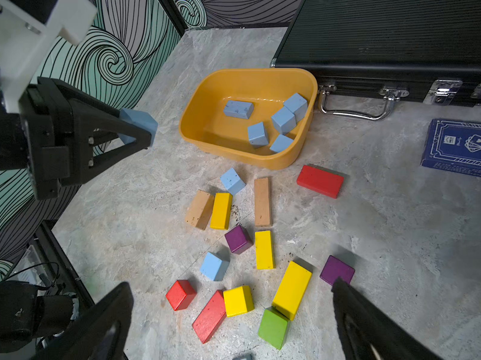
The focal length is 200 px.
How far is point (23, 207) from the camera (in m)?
0.546
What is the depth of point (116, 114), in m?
0.198
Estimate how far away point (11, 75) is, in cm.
13.1
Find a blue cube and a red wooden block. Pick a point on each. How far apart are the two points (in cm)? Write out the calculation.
Blue cube: pixel (213, 269), depth ≈ 30.3 cm
Red wooden block: pixel (325, 183), depth ≈ 30.0 cm
Gap in the image plane ≈ 20.5 cm
Depth gap = 30.3 − 30.0 = 0.3 cm
Straight-line distance = √(gap in the image plane² + depth gap²) = √(20.5² + 0.3²) = 20.5 cm
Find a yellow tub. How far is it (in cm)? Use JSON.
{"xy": [261, 86], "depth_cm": 40.1}
